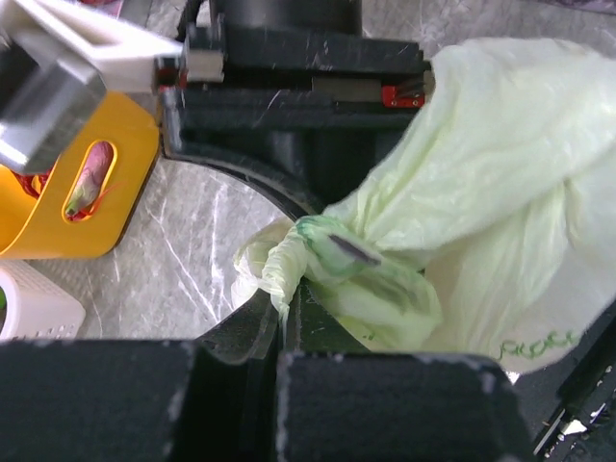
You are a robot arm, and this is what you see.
The spot at pixel <347, 384> has a depth from the camera of 0.032 m.
Checking the spot at pixel <326, 192> against the spot at pixel <37, 103>, the farther from the camera turns out to be the spot at pixel <326, 192>.
Measured from the camera, the closer of the spot at pixel <375, 140> and the spot at pixel <22, 238> is the spot at pixel <375, 140>.
